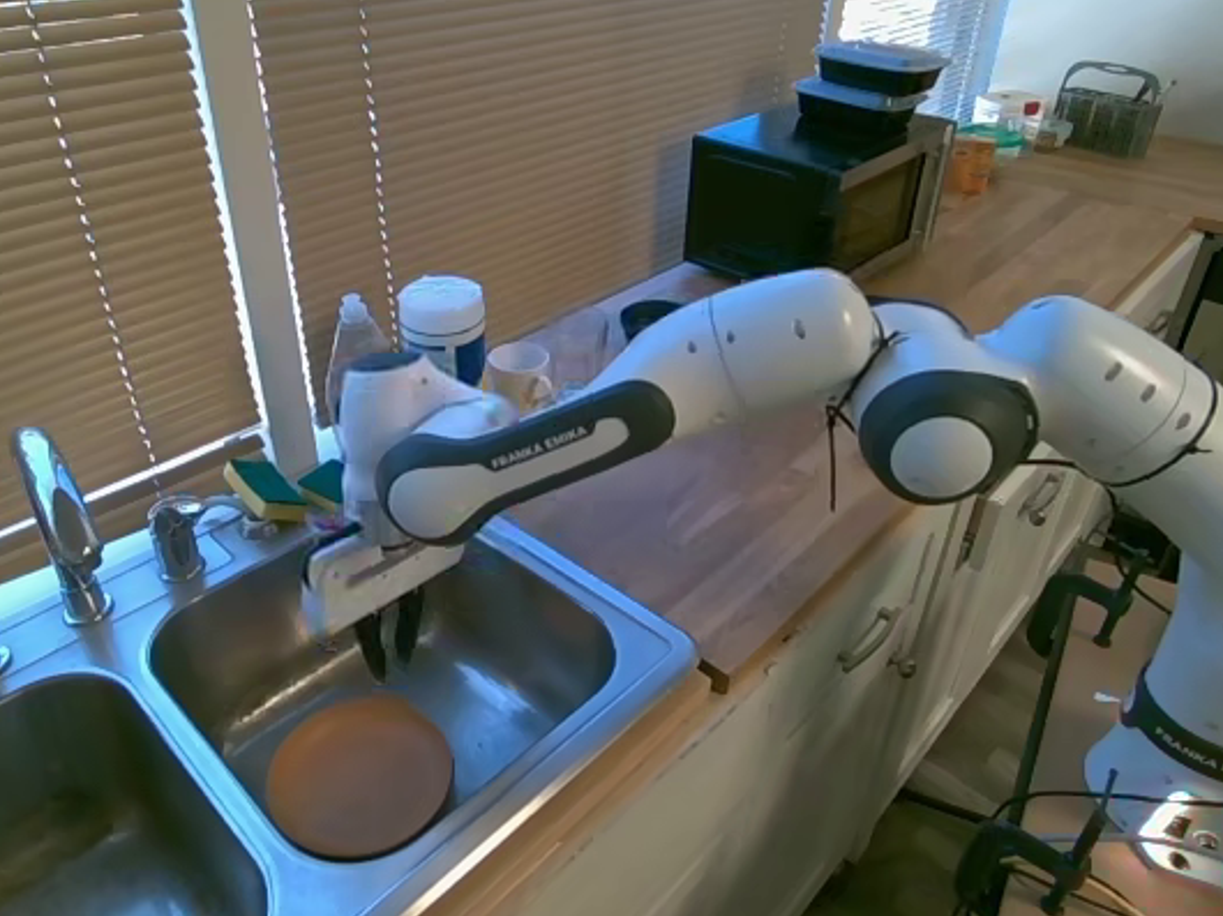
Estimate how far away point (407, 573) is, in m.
0.945
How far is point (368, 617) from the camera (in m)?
0.927
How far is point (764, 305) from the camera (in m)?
0.726
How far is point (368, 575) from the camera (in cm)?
90.4
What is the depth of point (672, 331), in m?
0.750
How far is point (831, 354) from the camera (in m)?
0.716
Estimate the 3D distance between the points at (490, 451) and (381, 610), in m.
0.286
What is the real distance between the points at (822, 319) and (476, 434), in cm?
30.0
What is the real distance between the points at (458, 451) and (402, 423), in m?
0.114
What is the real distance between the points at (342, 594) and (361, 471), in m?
0.119
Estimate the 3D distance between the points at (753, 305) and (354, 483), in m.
0.404
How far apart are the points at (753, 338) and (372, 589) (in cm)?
44.6
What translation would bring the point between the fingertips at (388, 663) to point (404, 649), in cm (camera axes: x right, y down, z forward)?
1.7, -1.5, 0.0
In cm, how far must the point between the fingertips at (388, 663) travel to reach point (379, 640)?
5.4
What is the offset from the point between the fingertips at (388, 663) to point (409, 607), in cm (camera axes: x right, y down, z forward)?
2.4, -6.3, -1.6
